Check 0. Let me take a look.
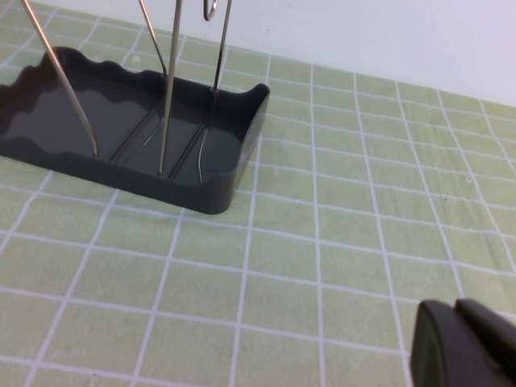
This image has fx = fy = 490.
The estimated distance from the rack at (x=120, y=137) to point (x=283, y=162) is 13.5 centimeters.
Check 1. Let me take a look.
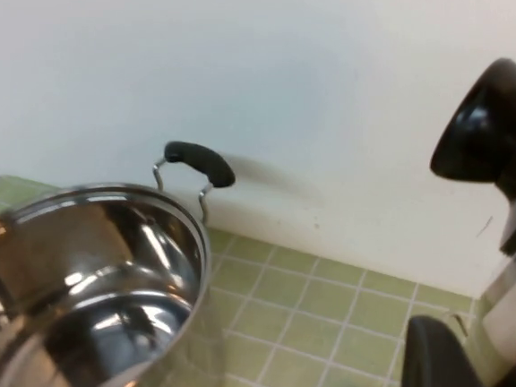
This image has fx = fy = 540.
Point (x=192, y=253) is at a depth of 43.1 centimeters.
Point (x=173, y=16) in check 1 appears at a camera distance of 41.5 centimeters.
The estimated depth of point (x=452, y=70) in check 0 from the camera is 55.6 centimeters.
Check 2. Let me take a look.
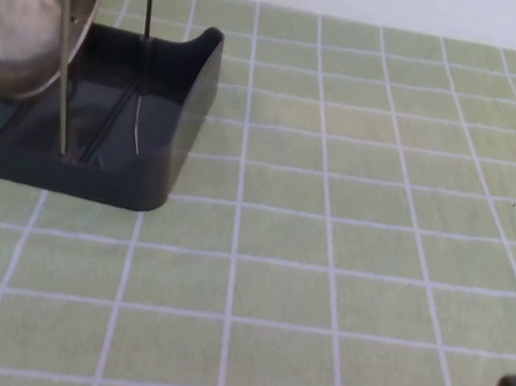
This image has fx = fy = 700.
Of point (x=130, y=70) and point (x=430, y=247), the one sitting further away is point (x=130, y=70).
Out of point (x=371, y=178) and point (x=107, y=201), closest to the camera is point (x=107, y=201).
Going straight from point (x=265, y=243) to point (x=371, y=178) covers 9.3 centimeters.
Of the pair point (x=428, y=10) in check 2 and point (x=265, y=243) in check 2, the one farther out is point (x=428, y=10) in check 2.
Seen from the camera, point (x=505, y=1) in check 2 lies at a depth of 55.2 centimeters.
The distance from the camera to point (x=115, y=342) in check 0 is 26.0 centimeters.
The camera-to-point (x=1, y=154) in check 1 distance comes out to 69.6 centimeters.
